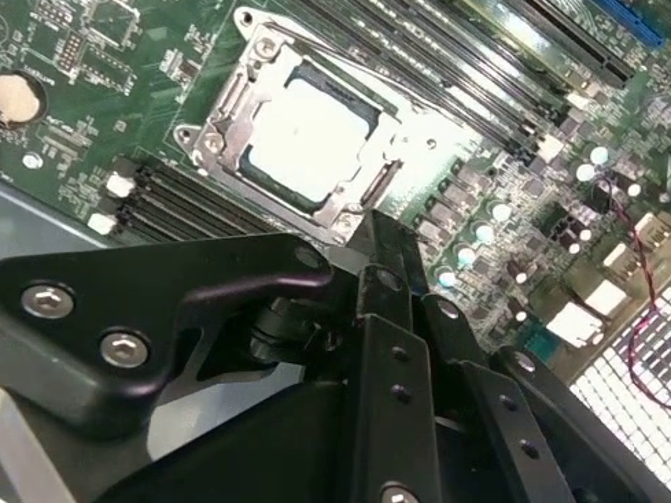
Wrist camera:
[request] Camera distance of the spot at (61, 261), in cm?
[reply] 8.0 centimetres.
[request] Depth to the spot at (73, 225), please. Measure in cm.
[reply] 25.8 centimetres.
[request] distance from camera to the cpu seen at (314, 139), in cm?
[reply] 23.9 centimetres.
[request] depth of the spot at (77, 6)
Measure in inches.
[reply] 8.8 inches.
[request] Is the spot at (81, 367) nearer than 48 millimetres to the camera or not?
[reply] No.
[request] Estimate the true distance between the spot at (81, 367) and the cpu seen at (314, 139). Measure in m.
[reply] 0.186 metres.
